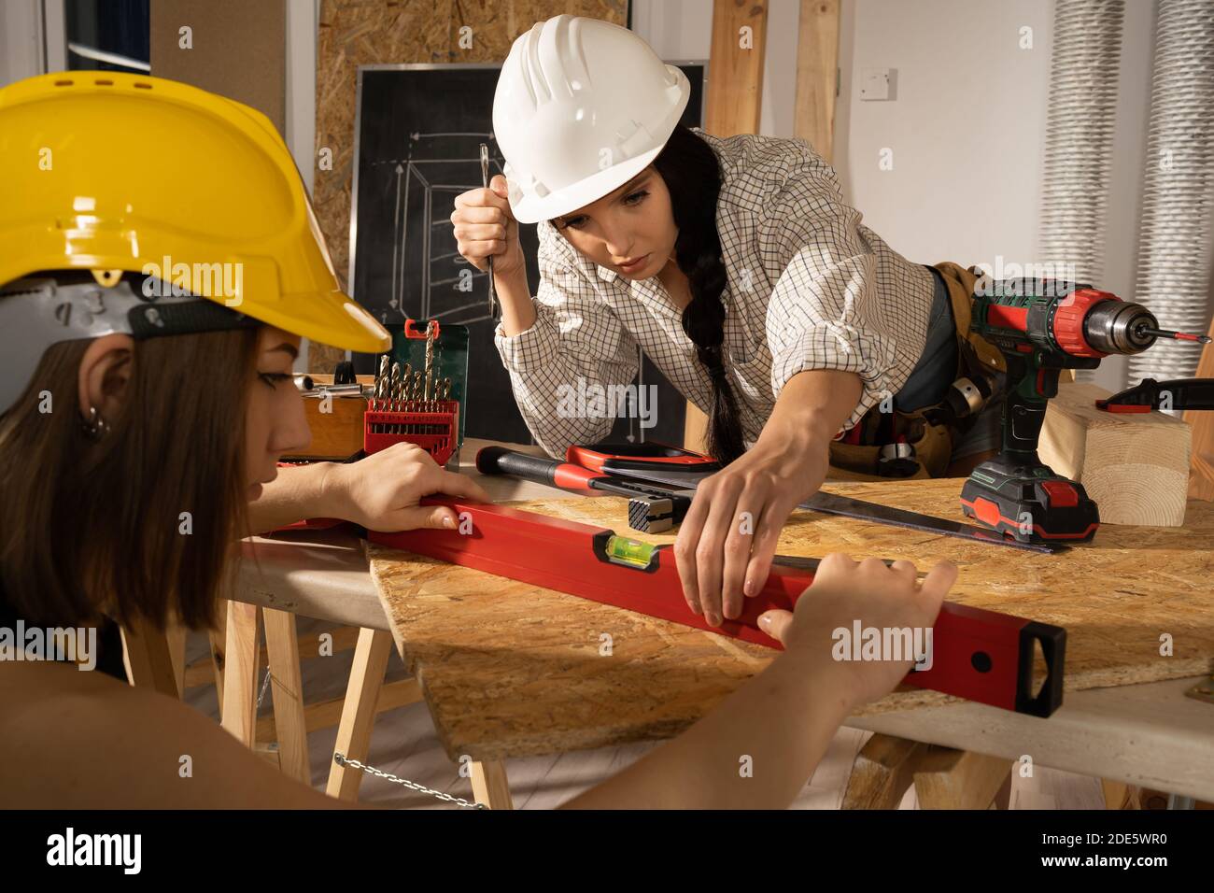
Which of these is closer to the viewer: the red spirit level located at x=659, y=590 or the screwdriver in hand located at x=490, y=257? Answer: red spirit level
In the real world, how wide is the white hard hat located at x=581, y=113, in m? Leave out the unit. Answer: 0.23
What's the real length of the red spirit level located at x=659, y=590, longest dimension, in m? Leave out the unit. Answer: 0.57
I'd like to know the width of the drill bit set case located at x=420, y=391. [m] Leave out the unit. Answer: 0.10
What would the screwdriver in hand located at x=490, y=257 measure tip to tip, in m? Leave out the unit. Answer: 0.21
